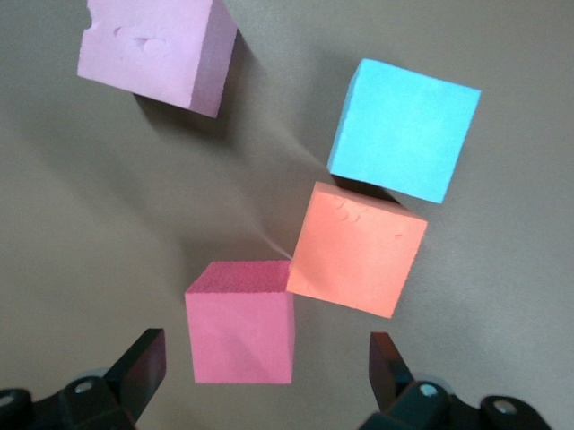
Q1. Would sliding the blue block at (405, 120) a little rightward in the image bring it nearer to the pink block at (238, 304)? Return JSON.
A1. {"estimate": "no"}

Q2. Suppose the pink block at (238, 304) is centered in the frame; which way should the camera turn to center the orange block at (360, 241) instead, left or right? Return JSON.
A2. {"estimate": "right"}

Q3. Seen from the wrist camera, if the blue block at (405, 120) were carried over to a box held by the gripper, which way would the blue block at (405, 120) move, left or right? Return JSON.
A3. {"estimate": "left"}

Q4. Would it be wrong to say the gripper is to the right of the orange block at (360, 241) in the wrist camera image? Return JSON.
A4. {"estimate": "yes"}

